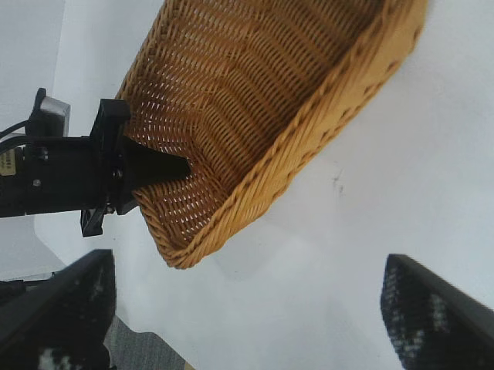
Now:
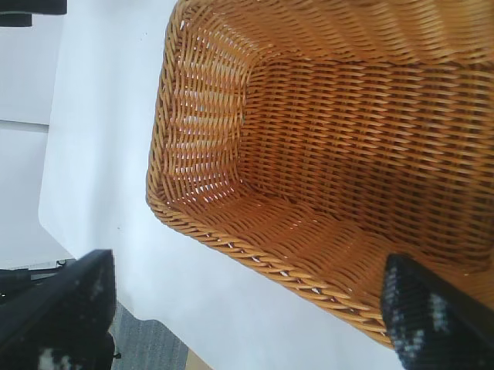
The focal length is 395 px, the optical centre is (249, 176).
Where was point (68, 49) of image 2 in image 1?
[65, 62]
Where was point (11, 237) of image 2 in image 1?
[6, 248]
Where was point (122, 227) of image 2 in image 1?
[118, 238]
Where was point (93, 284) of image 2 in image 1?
on the gripper
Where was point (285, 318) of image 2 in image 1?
[282, 330]
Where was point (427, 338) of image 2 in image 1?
on the gripper
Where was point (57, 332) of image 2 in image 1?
on the gripper
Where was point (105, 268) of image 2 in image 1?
on the gripper
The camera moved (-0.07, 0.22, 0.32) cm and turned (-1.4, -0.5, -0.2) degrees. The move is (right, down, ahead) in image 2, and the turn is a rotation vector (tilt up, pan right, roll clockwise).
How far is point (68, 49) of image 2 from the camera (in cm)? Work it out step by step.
Match in image 1: (65, 62)
Lens distortion: small
Corrected for the turn = (65, 62) rotated by (1.4, 0.5, 0.2) degrees = (68, 51)
Disparity in y = 51 − 49 = 2 px, too small to triangulate
Depth ≈ 62.6 cm
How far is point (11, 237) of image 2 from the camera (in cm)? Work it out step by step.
Match in image 1: (6, 248)
Lens distortion: small
Corrected for the turn = (6, 248) rotated by (1.4, 0.5, 0.2) degrees = (11, 237)
Disparity in x = 11 − 11 = 0 px, too small to triangulate
Depth ≈ 71.4 cm
